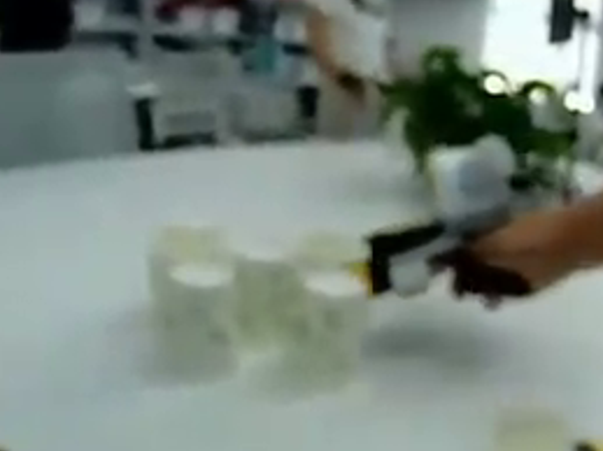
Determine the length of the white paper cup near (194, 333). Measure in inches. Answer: About 3.7 inches
